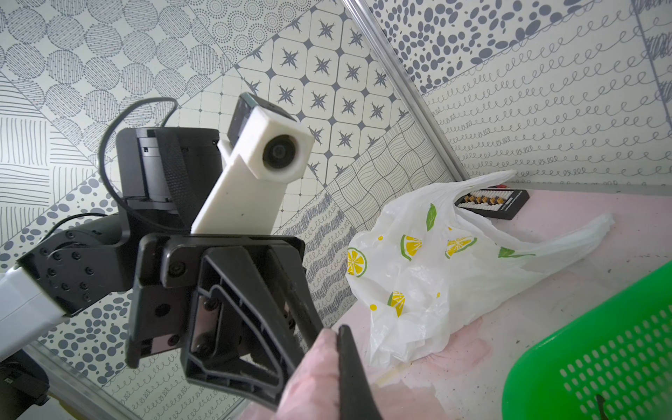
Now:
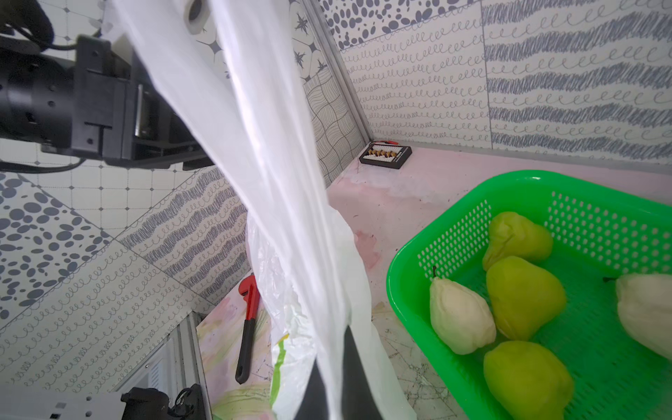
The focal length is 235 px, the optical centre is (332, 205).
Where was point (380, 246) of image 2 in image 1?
[490, 331]
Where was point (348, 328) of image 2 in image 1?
moved
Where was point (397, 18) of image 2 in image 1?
[490, 44]
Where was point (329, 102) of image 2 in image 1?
[412, 148]
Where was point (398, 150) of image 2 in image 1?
[507, 195]
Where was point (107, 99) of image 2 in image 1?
moved
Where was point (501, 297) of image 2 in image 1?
out of view
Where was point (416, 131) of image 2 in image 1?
[533, 169]
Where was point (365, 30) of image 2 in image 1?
[450, 67]
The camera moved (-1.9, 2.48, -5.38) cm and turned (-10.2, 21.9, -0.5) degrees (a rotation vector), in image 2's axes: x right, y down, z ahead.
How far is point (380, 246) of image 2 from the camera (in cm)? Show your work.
In image 1: (490, 331)
Lens distortion: small, but non-square pixels can throw off triangulation
Estimated depth ≈ 48.1 cm
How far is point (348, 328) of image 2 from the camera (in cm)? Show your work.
In image 1: it moved, so can't triangulate
Estimated depth ≈ 8.7 cm
